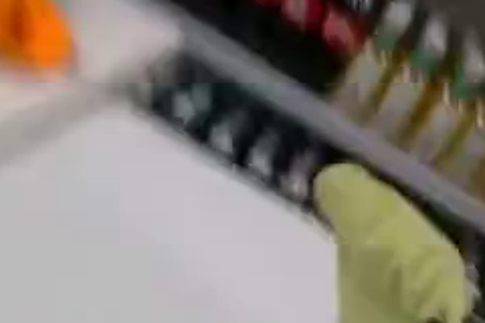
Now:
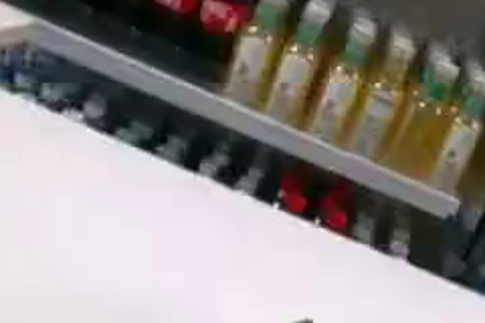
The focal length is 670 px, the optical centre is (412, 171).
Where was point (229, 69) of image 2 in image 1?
[340, 83]
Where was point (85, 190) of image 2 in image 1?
[266, 273]
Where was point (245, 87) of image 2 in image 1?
[353, 103]
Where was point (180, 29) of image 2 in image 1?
[300, 38]
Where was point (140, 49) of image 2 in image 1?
[260, 53]
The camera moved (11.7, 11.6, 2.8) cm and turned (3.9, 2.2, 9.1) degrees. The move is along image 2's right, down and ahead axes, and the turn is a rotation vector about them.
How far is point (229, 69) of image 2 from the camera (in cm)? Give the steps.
Match in image 1: (340, 83)
Lens distortion: small
With the camera's turn undone = (340, 83) rotated by (-3.9, -2.2, -9.1) degrees = (305, 143)
Disparity in x = 305 - 229 = 76 px
Pixels from centre = 305 - 412 = -107 px
Depth = (focal length · move right - pixels from centre · move ahead) / disparity = (670 · 11.7 - (-107) · 2.8) / 76 = (7839 - (-299.6)) / 76 = 8138.6 / 76 = 107.1 cm
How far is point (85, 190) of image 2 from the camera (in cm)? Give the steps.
Match in image 1: (266, 273)
Lens distortion: small
With the camera's turn undone = (266, 273) rotated by (-3.9, -2.2, -9.1) degrees = (259, 346)
Disparity in x = 259 - 85 = 174 px
Pixels from centre = 259 - 412 = -153 px
Depth = (focal length · move right - pixels from centre · move ahead) / disparity = (670 · 11.7 - (-153) · 2.8) / 174 = (7839 - (-428.4)) / 174 = 8267.4 / 174 = 47.5 cm
